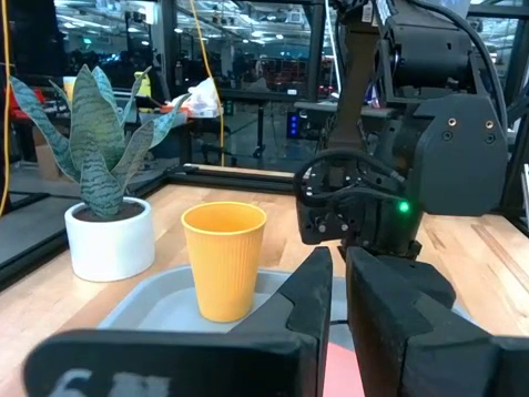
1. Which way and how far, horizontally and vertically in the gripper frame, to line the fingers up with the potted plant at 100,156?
23.5 centimetres left, then 3.2 centimetres down.
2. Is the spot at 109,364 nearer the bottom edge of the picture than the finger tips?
Yes.
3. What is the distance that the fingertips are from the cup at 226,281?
Around 25.7 centimetres.
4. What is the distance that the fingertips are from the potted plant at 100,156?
Around 37.2 centimetres.
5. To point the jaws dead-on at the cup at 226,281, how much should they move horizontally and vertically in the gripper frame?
8.6 centimetres left, then 13.5 centimetres down.
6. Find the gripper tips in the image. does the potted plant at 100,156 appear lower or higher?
Higher.
